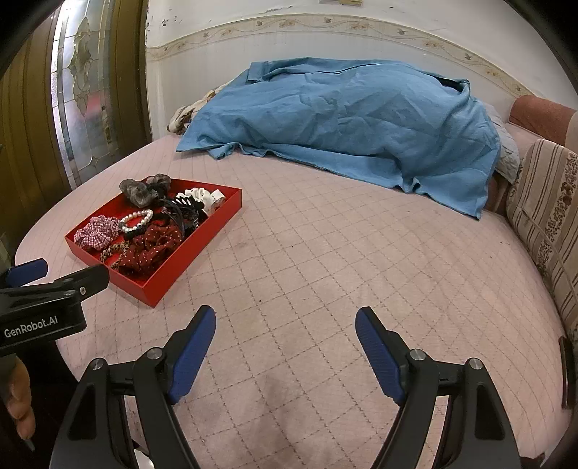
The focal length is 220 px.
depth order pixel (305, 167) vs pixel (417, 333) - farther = Pixel (305, 167)
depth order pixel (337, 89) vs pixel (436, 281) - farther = Pixel (337, 89)
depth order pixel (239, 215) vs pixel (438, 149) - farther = Pixel (438, 149)
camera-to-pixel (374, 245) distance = 12.6 in
